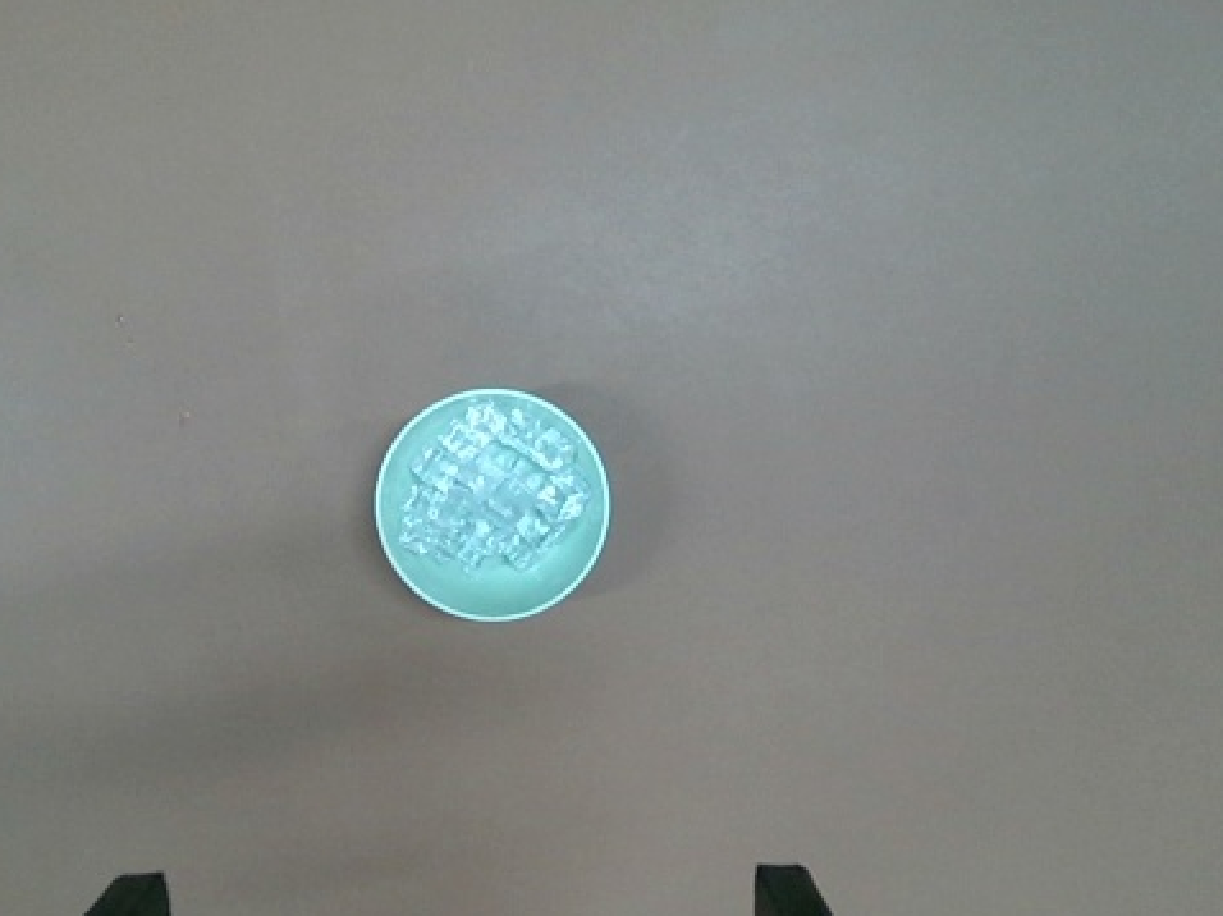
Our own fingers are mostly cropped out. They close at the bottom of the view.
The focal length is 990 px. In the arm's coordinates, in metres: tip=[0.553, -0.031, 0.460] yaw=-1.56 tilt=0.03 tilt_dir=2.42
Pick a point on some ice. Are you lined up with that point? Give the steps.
Ice: at (489, 497)
Going straight down, the gripper lands at: (520, 524)
Offset right in the image ≈ -0.019 m
Offset up in the image ≈ 0.016 m
Image right, in the arm's axes = (cos(yaw), sin(yaw)) = (cos(-1.56), sin(-1.56)) = (0.011, -1.000)
Image up, in the arm's axes = (-sin(yaw), cos(yaw)) = (1.000, 0.011)
Move = offset right × image right + offset up × image up = -0.019 × (0.011, -1.000) + 0.016 × (1.000, 0.011) = (0.016, 0.019) m
Target = tip + move = (0.553, -0.031) + (0.016, 0.019) = (0.569, -0.012) m
Distance to move = √(0.016² + 0.019²) = 0.025 m
Lined up (within 0.02 m)? 0.025 ≥ 0.02, so no
